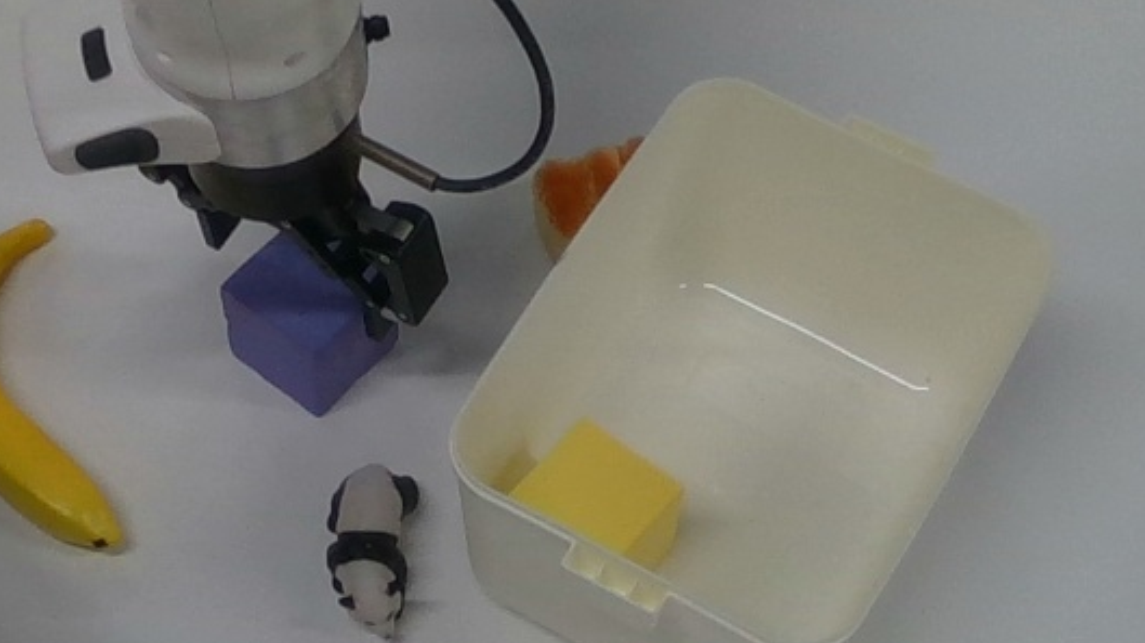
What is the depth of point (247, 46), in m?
0.677
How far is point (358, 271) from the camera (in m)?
0.853
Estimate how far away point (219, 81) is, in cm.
69.2
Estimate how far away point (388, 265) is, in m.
0.821
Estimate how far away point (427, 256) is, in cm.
83.4
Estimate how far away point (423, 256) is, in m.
0.834
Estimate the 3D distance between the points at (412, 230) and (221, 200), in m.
0.081
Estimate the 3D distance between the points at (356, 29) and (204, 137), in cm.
7.0
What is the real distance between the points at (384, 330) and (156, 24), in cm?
24.8
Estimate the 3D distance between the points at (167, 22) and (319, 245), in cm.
18.2
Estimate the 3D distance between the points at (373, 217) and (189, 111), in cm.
12.4
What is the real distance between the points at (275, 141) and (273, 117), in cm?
1.6
